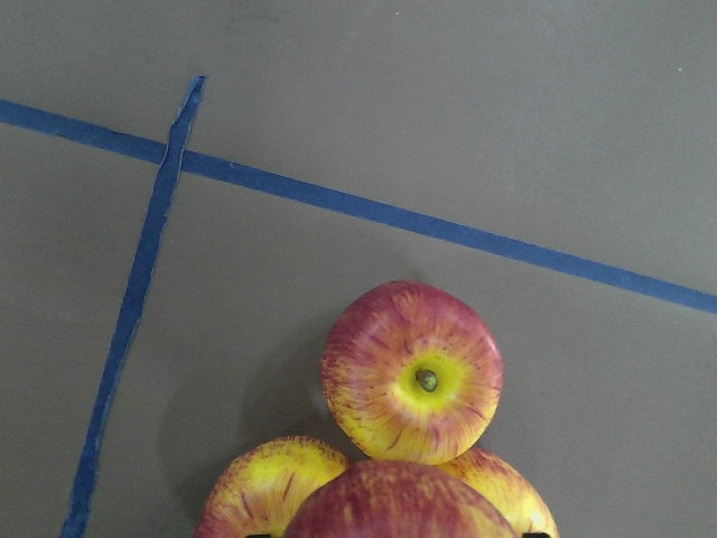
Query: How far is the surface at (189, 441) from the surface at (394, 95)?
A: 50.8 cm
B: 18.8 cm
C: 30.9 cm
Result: B
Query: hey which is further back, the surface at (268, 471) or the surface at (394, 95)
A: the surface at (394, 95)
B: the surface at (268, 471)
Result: A
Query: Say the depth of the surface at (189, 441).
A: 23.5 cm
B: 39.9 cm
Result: A
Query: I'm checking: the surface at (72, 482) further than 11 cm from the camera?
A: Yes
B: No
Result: A
